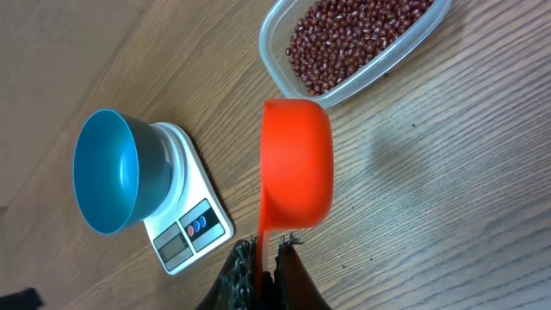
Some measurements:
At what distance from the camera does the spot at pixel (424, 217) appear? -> 26.1 centimetres
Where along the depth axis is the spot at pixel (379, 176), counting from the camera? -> 28.3 centimetres
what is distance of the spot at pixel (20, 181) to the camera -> 77.1 centimetres
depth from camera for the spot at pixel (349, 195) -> 29.9 centimetres
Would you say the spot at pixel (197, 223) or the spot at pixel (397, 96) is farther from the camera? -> the spot at pixel (197, 223)
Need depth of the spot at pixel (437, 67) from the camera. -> 25.8 centimetres
